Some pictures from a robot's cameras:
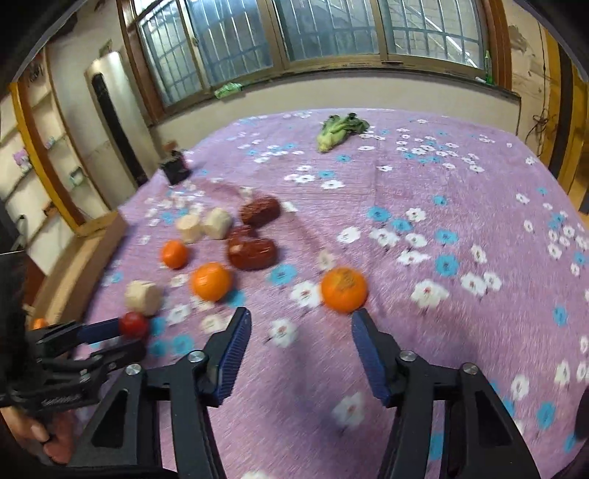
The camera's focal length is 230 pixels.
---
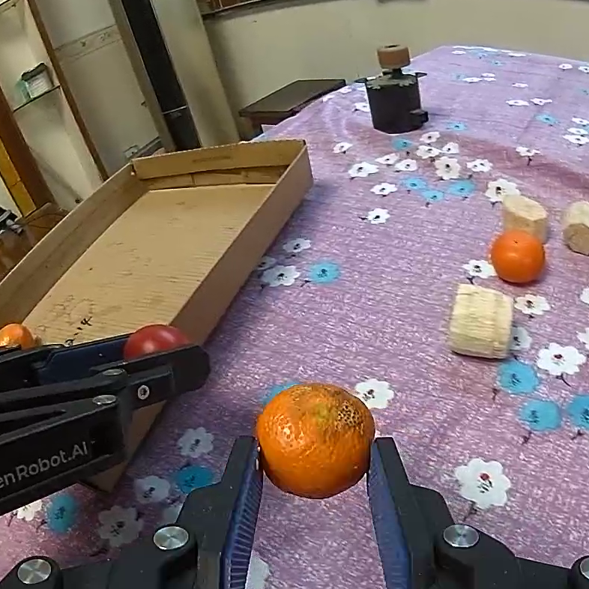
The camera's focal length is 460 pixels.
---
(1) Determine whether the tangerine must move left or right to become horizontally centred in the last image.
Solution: Left.
